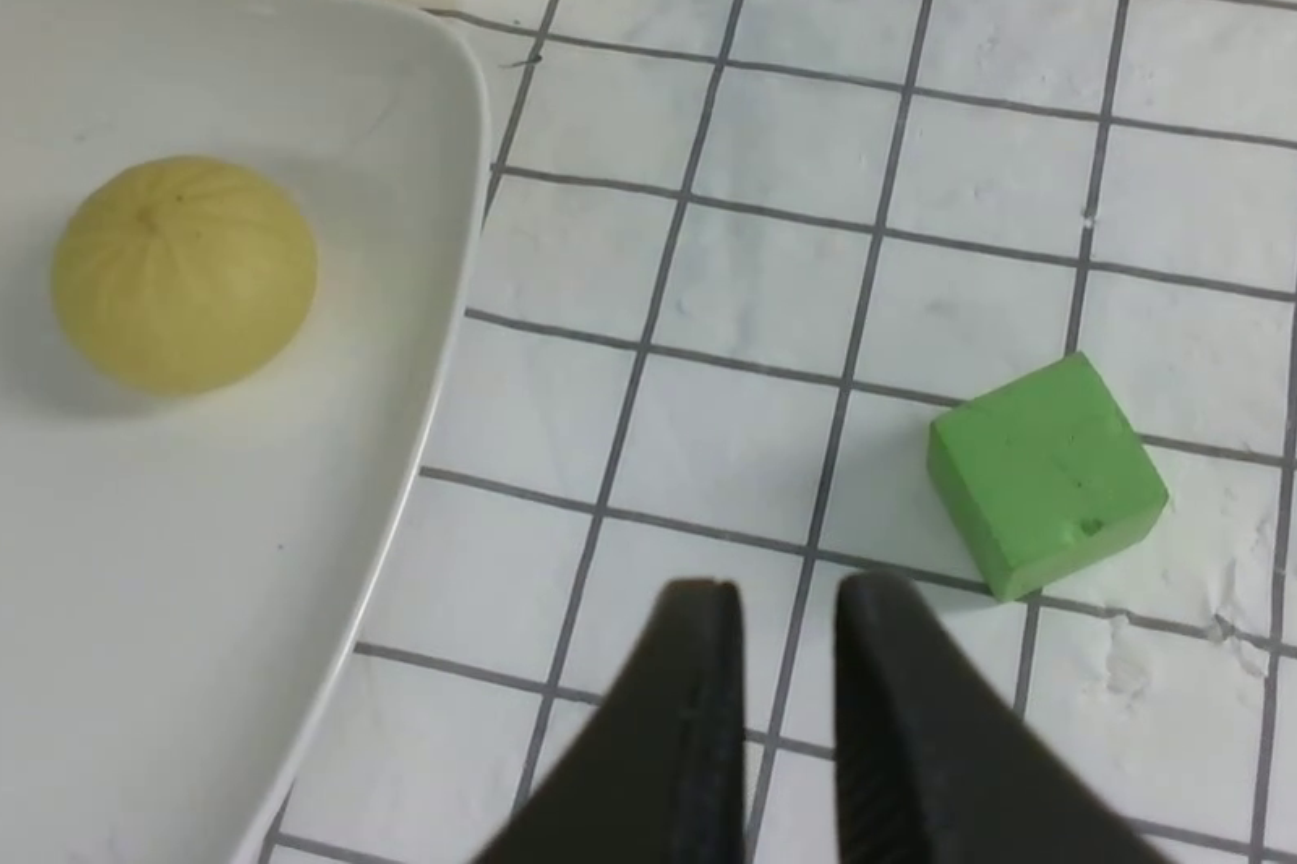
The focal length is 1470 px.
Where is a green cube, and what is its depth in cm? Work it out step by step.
Pixel: (1038, 461)
Edge pixels: (953, 521), (1133, 431)
Apparent span = √((1133 - 953)² + (521 - 431)²) = 201 px
Actual span ≈ 4.0 cm
Depth = focal length · actual span / apparent span = 1470 · 4.0 / 201 = 29.3 cm
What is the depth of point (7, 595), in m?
0.32
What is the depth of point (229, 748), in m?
0.30
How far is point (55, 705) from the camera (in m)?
0.31
